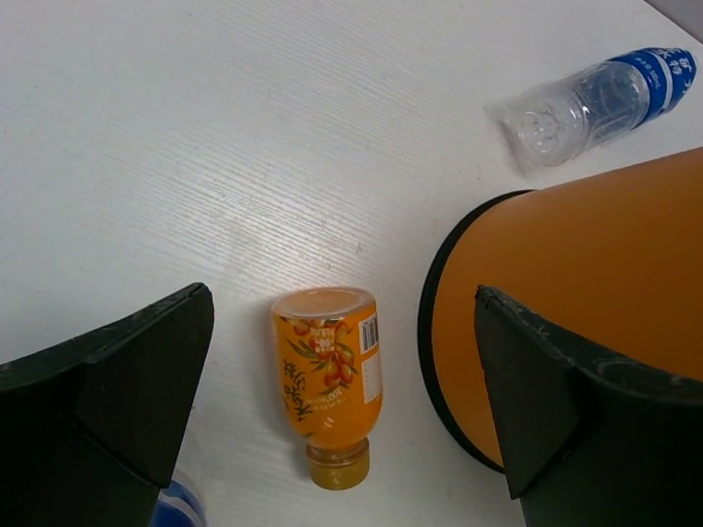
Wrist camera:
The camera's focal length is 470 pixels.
**Would a left-to-right scan of this photo reach the blue-label bottle at (596, 99) before the orange bottle at (326, 389)?
(A) yes (B) no**
B

**Which side of the blue-label bottle at (596, 99) would you tap to send it away from the middle of the picture, right or left?
(A) right (B) left**
B

